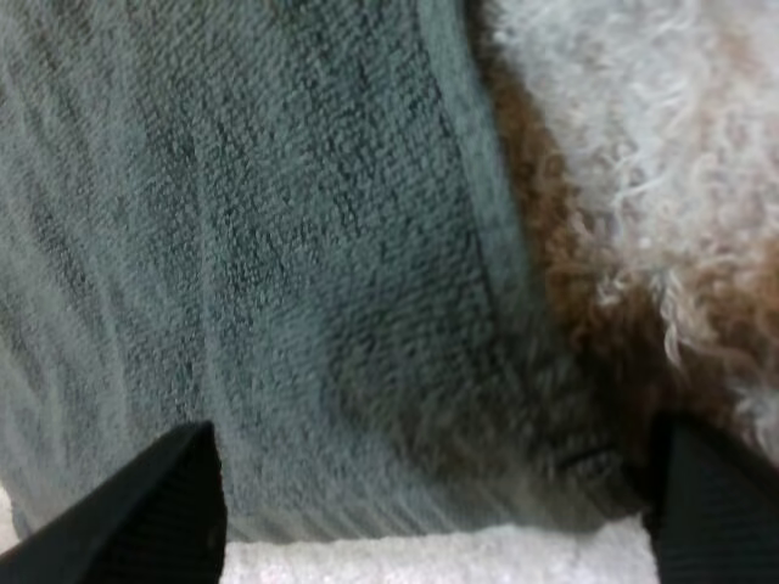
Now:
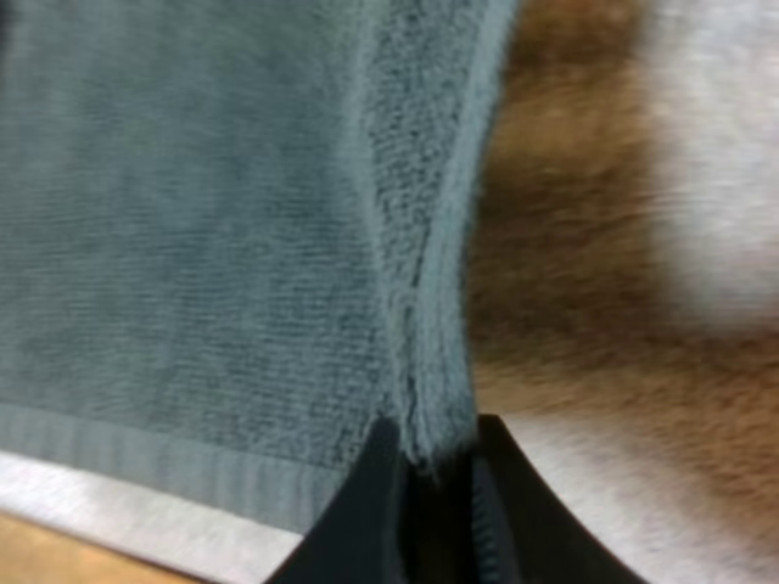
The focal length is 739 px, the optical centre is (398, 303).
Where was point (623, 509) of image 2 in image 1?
out of view
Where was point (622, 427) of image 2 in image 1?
out of view
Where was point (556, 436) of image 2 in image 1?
out of view
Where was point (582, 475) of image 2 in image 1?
out of view
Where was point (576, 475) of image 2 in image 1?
out of view
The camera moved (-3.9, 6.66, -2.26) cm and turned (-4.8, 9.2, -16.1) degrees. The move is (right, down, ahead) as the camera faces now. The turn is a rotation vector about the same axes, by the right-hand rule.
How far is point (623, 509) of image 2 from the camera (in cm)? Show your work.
Same point in image 1: out of view, so can't triangulate
Estimated depth ≈ 17.0 cm
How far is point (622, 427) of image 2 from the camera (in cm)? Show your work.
Same point in image 1: out of view, so can't triangulate
Estimated depth ≈ 16.7 cm
